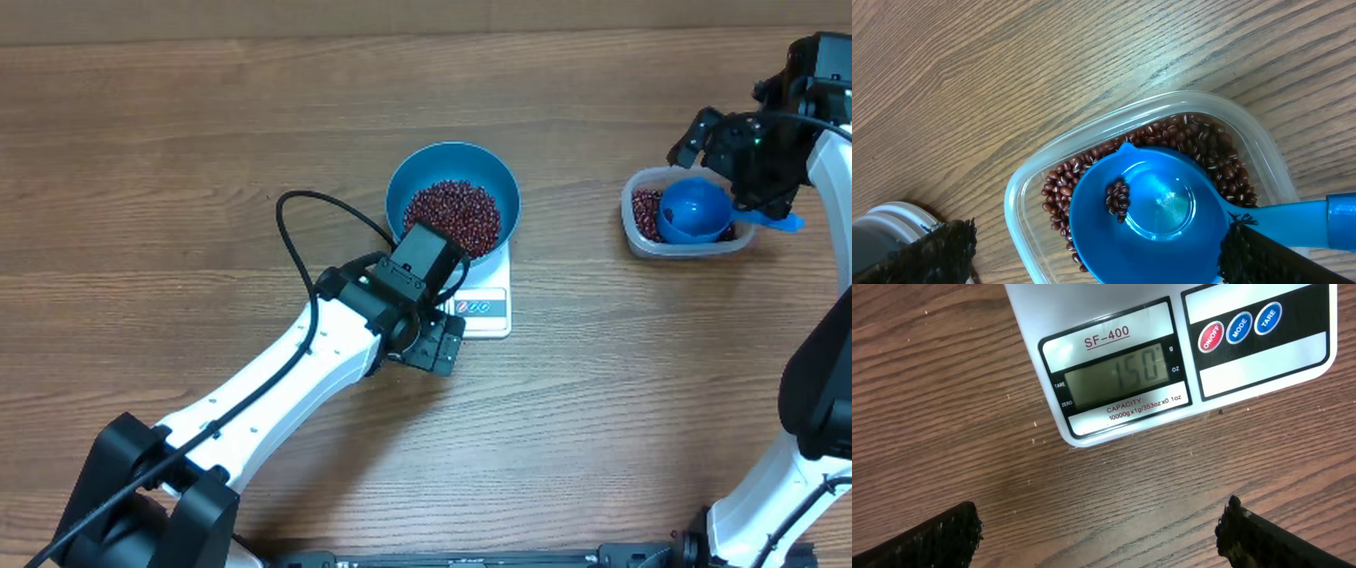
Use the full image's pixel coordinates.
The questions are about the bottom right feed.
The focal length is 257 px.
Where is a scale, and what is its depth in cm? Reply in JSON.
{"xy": [1168, 358], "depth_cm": 13.1}
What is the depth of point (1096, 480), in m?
0.165
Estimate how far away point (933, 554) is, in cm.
7.2
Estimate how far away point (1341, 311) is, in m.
0.142
